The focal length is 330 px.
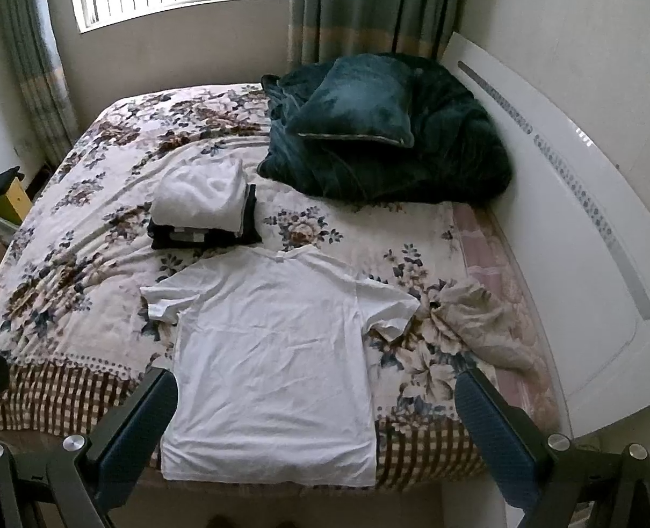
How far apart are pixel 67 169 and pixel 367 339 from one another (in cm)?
142.0

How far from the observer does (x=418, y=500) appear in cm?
89.9

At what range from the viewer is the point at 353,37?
1.484 metres

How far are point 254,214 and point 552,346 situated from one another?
3.222 feet

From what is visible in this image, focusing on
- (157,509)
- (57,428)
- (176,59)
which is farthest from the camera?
(176,59)

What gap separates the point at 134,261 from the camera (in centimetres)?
83.6

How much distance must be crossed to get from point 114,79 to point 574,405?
2712 millimetres

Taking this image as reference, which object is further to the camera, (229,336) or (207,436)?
(229,336)

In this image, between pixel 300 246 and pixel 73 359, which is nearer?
pixel 73 359

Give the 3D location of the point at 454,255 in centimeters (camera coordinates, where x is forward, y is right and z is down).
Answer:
(95.2, 39.4, -2.8)

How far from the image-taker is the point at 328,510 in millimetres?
859

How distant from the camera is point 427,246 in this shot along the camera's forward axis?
3.174 feet

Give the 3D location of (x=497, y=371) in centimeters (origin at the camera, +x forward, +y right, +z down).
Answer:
(73.1, 44.2, 27.1)

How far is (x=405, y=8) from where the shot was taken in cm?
132.5

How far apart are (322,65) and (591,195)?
47.72 inches

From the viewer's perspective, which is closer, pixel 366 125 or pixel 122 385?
pixel 122 385

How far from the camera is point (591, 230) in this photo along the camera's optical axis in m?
0.667

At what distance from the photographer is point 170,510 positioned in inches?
30.70

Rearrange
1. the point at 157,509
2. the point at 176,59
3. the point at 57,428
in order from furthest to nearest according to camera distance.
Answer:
the point at 176,59
the point at 157,509
the point at 57,428

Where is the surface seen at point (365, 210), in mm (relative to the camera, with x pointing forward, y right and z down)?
(1036, 129, -169)

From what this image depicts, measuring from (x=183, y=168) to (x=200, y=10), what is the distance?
1.271m

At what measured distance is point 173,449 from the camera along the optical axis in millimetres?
545

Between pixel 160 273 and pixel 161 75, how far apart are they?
1544 millimetres
